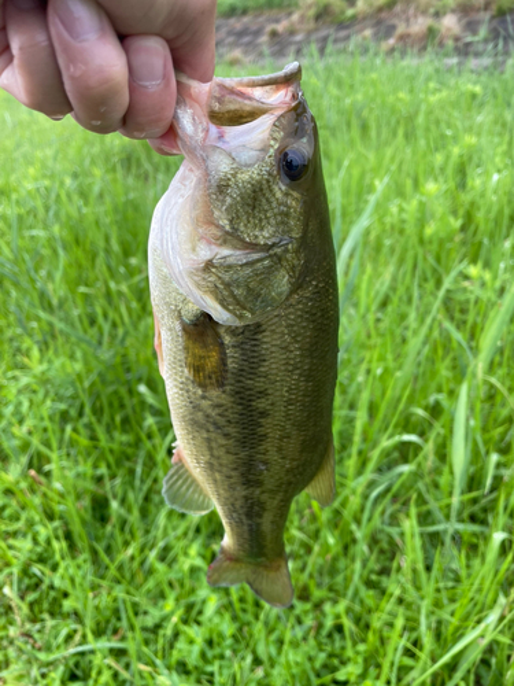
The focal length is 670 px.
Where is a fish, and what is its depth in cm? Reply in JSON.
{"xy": [247, 317], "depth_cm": 27.7}
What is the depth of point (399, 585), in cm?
37.5
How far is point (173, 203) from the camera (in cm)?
26.9
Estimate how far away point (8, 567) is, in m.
0.408
